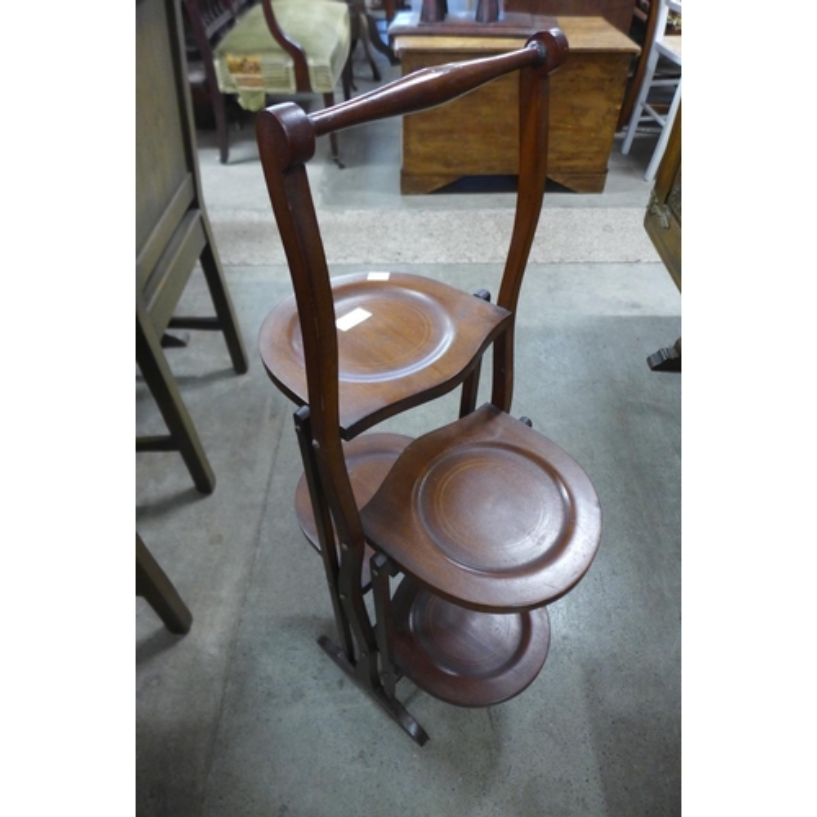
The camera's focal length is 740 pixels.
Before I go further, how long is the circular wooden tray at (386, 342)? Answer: 26.5cm.
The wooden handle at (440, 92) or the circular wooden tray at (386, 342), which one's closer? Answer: The wooden handle.
